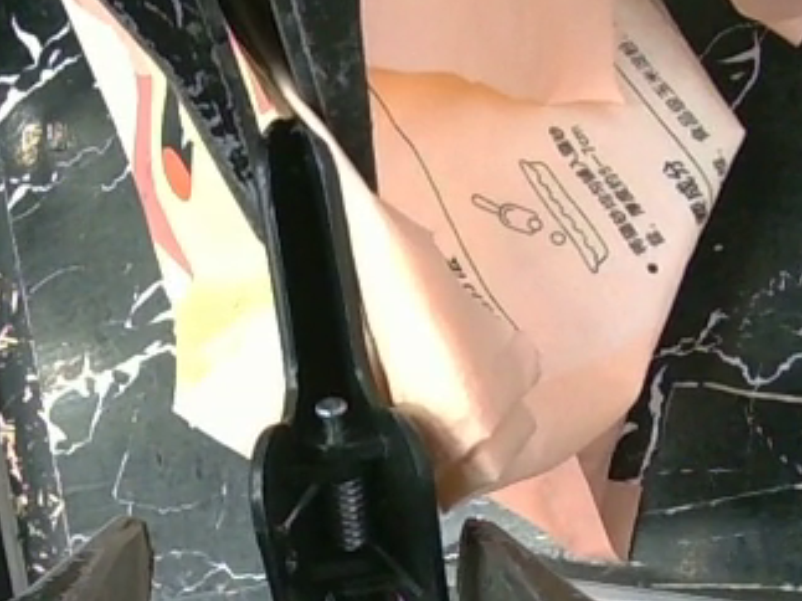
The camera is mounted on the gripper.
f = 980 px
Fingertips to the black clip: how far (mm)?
From the end effector fingertips to the black clip it is 20 mm.
